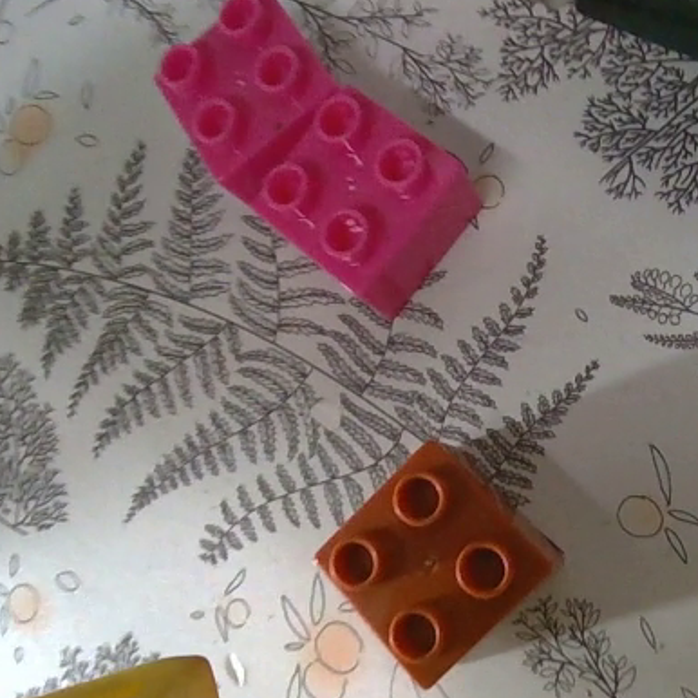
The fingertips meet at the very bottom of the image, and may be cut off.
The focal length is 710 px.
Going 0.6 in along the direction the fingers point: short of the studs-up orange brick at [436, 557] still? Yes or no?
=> yes
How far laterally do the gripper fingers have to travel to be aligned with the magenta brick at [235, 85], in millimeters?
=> 46 mm to the left
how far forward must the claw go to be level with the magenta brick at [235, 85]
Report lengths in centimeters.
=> 9.0 cm
